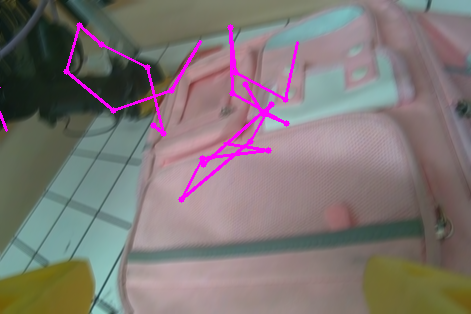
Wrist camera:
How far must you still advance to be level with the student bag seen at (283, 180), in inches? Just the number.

4.9

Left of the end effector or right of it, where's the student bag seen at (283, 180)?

right

